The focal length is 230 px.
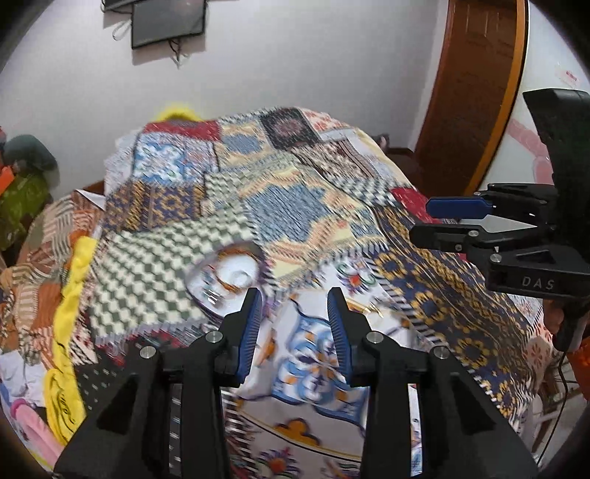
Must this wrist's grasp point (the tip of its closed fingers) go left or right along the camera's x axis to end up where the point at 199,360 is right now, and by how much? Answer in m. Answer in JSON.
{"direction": "left", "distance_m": 0.032}

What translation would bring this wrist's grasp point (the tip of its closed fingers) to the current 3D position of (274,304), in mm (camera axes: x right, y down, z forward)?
(-23, 41, 117)

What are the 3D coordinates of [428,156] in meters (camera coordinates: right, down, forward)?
(1.234, -0.758, 1.753)

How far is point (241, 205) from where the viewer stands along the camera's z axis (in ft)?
1.144

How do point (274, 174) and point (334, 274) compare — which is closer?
point (334, 274)

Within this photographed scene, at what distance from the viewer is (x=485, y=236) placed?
97mm

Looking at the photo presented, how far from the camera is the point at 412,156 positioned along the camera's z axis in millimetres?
1980

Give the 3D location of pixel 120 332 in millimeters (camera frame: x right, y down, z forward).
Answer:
(-215, 117, 198)

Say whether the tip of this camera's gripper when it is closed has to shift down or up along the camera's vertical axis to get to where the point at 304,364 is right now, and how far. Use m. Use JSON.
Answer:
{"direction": "down", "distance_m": 0.074}

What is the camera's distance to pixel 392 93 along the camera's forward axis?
4.794 feet

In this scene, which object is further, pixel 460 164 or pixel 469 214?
pixel 460 164

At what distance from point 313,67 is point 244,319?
1.534 m

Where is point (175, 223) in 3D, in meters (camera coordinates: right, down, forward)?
(-0.199, -0.024, 0.339)

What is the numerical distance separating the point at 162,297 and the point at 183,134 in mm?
483

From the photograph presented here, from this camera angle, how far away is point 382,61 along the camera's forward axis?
1217 mm

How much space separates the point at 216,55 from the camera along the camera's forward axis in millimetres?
883

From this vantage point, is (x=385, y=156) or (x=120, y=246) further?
(x=385, y=156)

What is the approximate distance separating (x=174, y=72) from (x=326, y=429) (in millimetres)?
1437

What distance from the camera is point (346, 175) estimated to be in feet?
1.603

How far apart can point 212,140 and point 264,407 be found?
64.0 centimetres

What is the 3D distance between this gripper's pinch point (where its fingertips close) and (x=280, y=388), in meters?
0.100

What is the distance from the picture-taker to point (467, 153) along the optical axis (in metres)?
1.317

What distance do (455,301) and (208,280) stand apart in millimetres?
288

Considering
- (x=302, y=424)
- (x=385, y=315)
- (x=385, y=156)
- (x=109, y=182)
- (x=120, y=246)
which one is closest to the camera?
(x=302, y=424)

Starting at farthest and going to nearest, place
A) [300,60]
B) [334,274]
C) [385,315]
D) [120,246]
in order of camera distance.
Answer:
[300,60], [120,246], [334,274], [385,315]

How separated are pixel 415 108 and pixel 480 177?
3.813 ft

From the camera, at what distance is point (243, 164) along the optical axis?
0.528 metres
